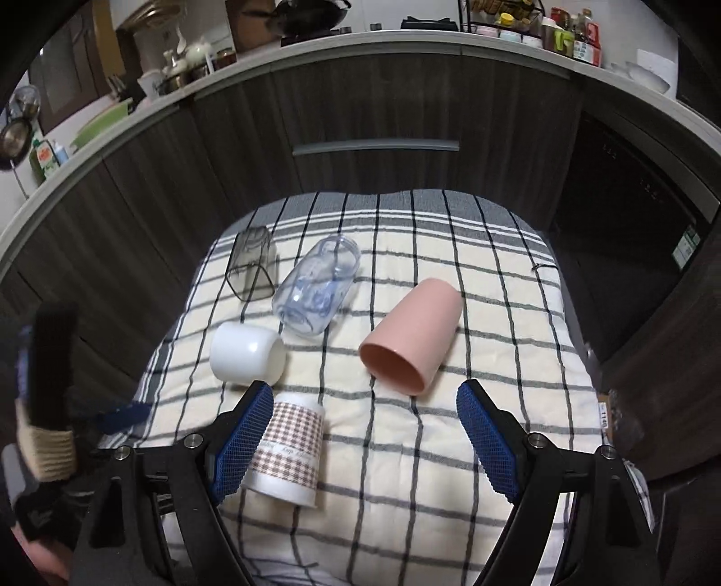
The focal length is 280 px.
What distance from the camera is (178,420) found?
0.886ft

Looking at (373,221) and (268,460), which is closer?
(268,460)

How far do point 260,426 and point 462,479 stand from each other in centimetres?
20.8

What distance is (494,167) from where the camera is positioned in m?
0.809

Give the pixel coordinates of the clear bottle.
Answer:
(318, 286)

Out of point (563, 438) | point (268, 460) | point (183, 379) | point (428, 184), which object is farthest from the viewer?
point (428, 184)

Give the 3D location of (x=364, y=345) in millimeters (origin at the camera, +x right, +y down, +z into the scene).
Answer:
(-1, 32, 248)

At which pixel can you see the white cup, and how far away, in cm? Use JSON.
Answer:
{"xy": [248, 354], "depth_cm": 25.2}

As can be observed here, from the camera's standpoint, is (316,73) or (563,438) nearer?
(563,438)

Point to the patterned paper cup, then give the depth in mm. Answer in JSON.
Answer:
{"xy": [291, 444], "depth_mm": 200}

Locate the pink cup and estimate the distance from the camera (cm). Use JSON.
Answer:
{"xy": [412, 336], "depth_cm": 23.4}

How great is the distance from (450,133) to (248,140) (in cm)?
73.7

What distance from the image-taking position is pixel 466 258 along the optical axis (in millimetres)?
377

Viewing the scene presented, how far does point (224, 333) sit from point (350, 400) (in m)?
0.149

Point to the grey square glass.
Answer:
(250, 264)

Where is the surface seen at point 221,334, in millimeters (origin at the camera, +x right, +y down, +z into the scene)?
(-149, 26, 260)

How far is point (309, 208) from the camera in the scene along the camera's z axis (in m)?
0.499

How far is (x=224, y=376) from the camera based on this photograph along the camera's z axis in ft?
0.852

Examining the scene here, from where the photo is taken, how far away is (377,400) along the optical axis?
0.892ft

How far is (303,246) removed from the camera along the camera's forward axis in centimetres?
43.2

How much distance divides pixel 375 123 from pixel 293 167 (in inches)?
14.38

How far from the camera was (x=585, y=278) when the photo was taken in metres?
0.663
